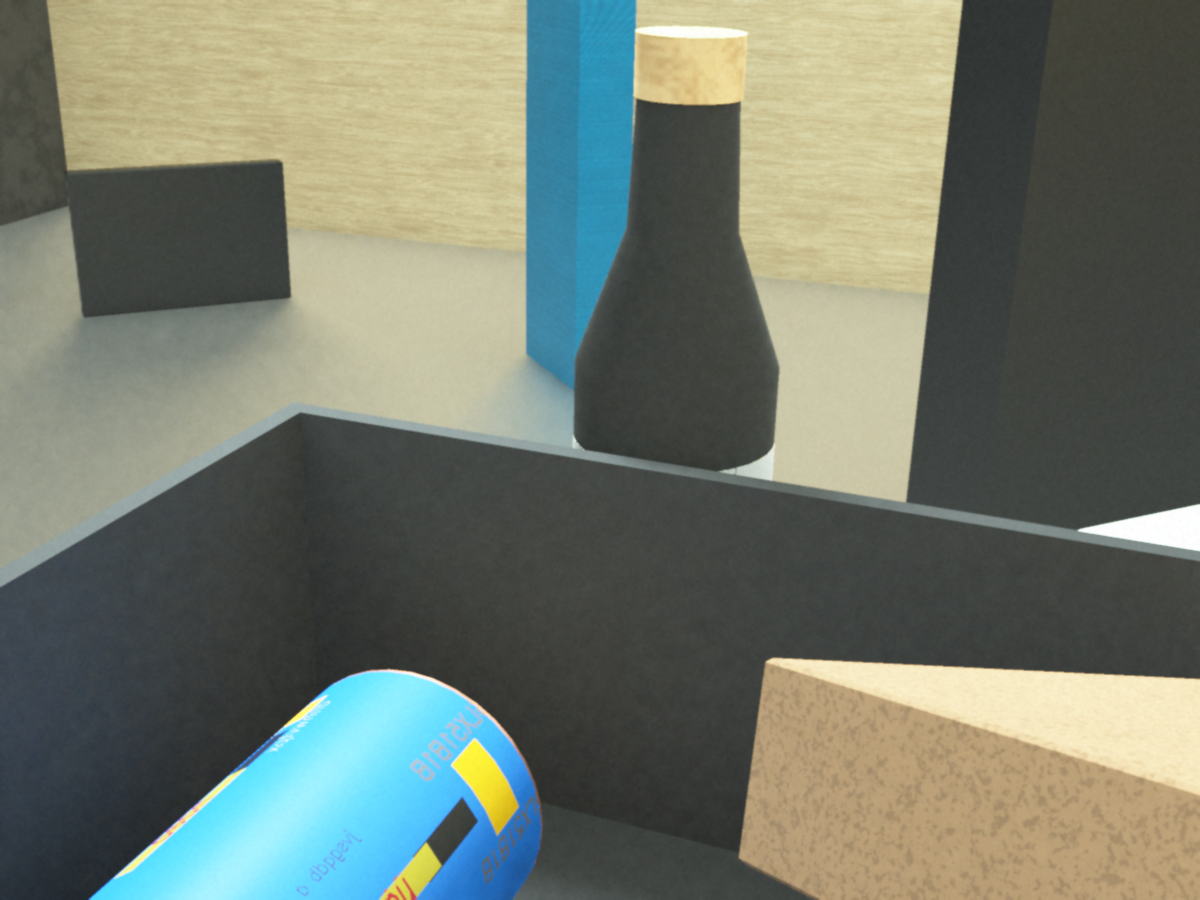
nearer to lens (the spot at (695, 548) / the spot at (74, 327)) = The spot at (695, 548).
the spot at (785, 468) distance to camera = 8.3 ft.
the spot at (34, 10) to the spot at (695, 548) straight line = 14.2 ft.
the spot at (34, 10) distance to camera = 13.6 ft.
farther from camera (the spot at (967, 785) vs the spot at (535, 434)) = The spot at (535, 434).
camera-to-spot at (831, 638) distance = 1.2 ft.
